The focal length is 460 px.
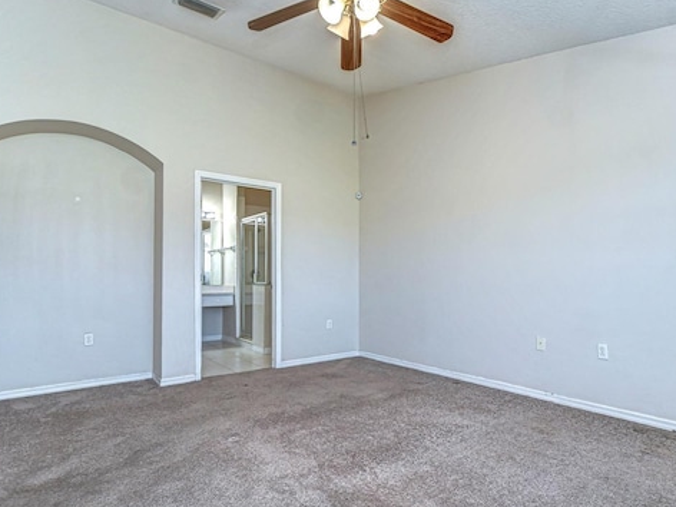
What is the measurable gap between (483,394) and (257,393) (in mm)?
2037

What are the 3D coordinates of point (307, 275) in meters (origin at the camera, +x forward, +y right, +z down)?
(5.44, -0.35, 0.26)

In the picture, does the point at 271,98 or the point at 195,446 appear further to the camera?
the point at 271,98

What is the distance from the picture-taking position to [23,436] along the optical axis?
3165 millimetres

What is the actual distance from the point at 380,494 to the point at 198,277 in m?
2.93

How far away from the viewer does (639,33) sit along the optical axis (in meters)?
3.42

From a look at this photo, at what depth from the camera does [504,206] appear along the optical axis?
4.28 metres

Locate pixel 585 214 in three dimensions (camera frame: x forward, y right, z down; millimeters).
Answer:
(3722, 2076, -330)

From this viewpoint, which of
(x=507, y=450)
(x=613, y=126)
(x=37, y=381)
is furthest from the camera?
(x=37, y=381)

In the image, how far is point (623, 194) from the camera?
11.5 ft

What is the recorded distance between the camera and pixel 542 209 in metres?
4.01

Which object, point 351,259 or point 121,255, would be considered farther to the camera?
point 351,259

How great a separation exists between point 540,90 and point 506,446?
3.01 m

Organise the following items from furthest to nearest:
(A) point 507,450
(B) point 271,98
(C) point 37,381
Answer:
(B) point 271,98, (C) point 37,381, (A) point 507,450

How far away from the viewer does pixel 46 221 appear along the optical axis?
429 centimetres

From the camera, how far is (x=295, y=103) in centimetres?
534

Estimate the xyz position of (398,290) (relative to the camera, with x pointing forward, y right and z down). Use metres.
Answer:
(5.31, 0.72, 0.43)

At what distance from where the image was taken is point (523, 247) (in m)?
4.13

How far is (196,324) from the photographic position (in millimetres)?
4595

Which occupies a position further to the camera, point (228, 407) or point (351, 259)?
point (351, 259)

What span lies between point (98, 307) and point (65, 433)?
1.55m

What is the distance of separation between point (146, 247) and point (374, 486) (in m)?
3.42

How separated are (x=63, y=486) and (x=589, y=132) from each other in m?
4.32
